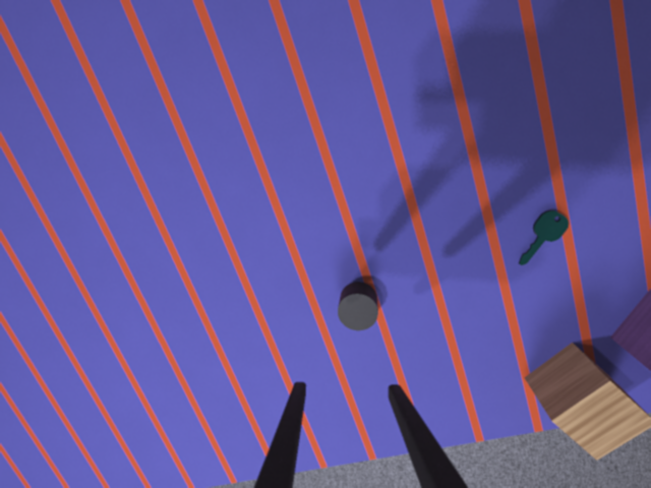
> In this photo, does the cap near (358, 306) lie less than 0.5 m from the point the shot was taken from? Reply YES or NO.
YES
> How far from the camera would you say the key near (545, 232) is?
0.242 m
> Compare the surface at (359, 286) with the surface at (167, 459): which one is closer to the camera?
the surface at (359, 286)
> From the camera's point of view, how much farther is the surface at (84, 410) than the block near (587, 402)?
0.113 m
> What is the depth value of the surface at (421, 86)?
0.228 m
